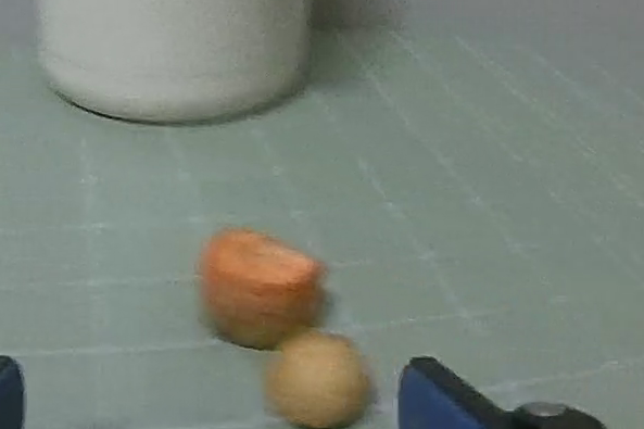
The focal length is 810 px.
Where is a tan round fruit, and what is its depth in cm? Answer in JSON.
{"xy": [317, 381], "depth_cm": 18.3}
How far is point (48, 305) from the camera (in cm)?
23.7
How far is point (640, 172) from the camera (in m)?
0.321
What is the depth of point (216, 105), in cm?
35.1
